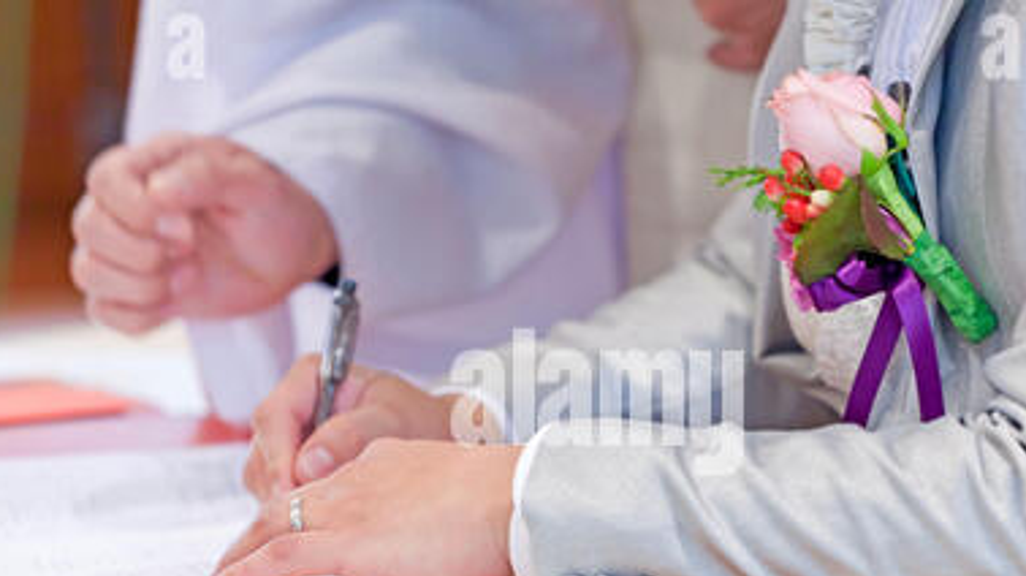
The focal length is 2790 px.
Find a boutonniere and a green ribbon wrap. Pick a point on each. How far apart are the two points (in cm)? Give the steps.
Boutonniere: at (859, 226), depth ≈ 132.6 cm
Green ribbon wrap: at (954, 289), depth ≈ 132.2 cm
Gap across the image ≈ 5.4 cm
Depth gap = 132.6 - 132.2 = 0.4 cm
Distance = √(gap across the image² + depth gap²) = √(5.4² + 0.4²) = 5.4 cm
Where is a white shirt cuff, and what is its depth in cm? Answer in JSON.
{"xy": [519, 525], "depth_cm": 124.8}
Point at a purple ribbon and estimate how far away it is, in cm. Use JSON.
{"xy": [886, 330], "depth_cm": 136.9}
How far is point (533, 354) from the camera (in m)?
1.65
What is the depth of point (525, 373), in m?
1.64
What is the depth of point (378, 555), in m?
1.26
